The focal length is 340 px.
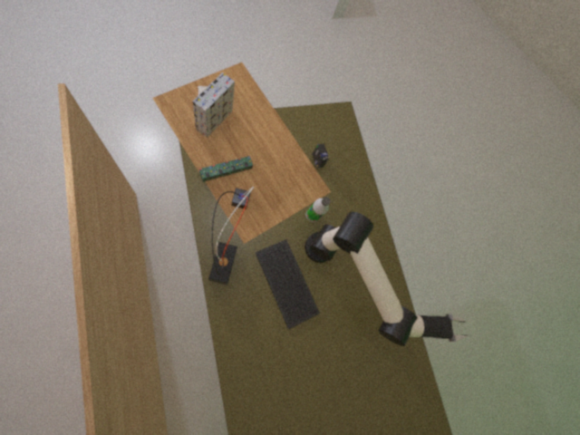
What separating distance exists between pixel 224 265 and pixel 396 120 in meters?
1.982

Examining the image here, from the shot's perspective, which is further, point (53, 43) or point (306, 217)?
point (53, 43)

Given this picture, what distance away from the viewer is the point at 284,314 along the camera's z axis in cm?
122.9

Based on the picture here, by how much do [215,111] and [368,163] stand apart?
67.3cm

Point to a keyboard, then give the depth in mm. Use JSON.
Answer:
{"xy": [287, 284], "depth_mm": 1258}

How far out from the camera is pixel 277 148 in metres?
1.420

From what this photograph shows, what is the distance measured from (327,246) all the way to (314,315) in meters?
0.276

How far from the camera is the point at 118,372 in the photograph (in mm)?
1118

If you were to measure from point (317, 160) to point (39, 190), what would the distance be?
5.346ft

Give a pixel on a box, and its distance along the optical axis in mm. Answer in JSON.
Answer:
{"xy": [320, 156], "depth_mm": 1364}

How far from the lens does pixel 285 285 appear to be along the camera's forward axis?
1.255 meters

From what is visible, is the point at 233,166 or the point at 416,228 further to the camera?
the point at 416,228

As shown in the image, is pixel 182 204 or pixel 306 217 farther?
pixel 182 204

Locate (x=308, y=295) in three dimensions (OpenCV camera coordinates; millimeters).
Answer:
(68, 288, 1261)

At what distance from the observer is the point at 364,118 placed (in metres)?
2.543

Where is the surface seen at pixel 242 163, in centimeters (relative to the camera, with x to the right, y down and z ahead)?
(-18.4, -20.9, 132.9)

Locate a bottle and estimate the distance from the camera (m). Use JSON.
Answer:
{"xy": [318, 209], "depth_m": 1.237}

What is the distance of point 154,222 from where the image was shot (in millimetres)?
2029

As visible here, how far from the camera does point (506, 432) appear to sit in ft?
6.930

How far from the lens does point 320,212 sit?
1243 mm
